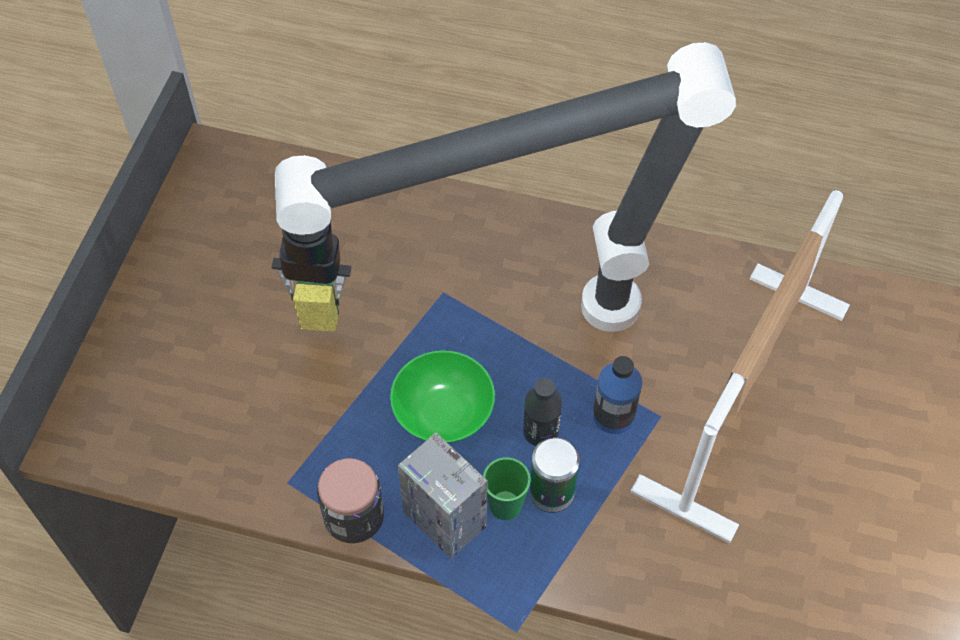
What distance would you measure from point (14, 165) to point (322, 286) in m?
1.556

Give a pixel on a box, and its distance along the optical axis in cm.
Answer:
(443, 495), 171.8 cm

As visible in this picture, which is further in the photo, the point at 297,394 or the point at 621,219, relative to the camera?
the point at 297,394

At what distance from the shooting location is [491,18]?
341.6cm

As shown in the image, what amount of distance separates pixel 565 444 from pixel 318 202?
1.581 feet

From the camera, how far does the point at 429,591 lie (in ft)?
8.461

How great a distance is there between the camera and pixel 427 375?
77.87 inches

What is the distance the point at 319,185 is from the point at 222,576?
1180 millimetres

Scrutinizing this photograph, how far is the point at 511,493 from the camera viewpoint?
1890 mm

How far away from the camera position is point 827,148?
3184 millimetres

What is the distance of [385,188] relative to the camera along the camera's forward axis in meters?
1.690

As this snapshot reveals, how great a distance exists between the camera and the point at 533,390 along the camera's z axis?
6.079 ft

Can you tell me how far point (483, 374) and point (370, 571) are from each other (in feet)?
2.660

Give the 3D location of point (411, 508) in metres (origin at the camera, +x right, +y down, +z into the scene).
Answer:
(-0.098, 0.269, 1.829)

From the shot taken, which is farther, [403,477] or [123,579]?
[123,579]

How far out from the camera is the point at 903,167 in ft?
10.346

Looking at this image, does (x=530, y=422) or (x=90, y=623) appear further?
(x=90, y=623)

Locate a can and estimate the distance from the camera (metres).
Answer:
(554, 474), 1.777 metres

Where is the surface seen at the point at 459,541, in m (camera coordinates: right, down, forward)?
(-0.029, 0.313, 1.814)
